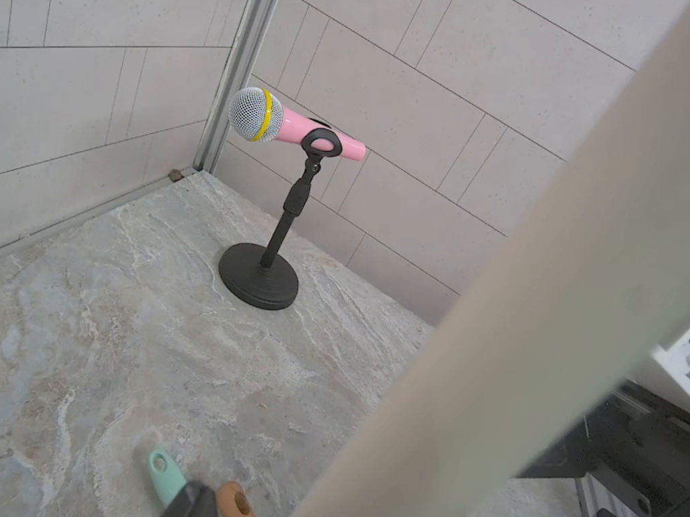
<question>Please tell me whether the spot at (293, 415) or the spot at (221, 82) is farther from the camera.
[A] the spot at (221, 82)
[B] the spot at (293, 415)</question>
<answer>A</answer>
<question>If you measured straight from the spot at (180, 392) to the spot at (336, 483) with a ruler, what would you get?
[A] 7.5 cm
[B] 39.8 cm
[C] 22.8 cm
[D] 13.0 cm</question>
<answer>B</answer>
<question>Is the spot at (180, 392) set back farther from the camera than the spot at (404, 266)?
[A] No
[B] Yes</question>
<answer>A</answer>
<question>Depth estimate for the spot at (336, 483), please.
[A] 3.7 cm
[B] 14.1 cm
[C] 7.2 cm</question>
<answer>C</answer>
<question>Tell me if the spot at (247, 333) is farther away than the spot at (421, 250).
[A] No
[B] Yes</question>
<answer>A</answer>
